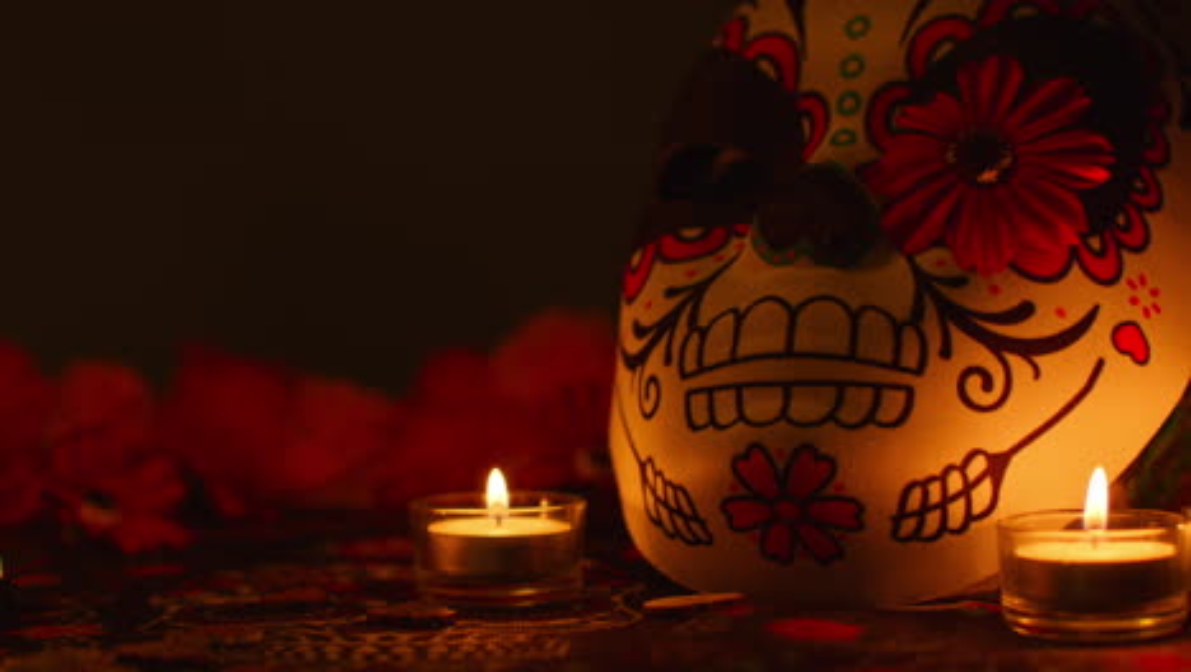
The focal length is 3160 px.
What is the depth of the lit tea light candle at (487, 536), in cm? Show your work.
Opposite edges: (412, 531), (584, 531)
True size ≈ 4.3 cm
Size in the image = 584 - 412 = 172 px
Depth = focal length × true size / size in the image = 3160 × 4.3 / 172 = 79.0 cm
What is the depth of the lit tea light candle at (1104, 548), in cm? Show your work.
Opposite edges: (998, 552), (1190, 552)
True size ≈ 4.4 cm
Size in the image = 1190 - 998 = 192 px
Depth = focal length × true size / size in the image = 3160 × 4.4 / 192 = 72.4 cm
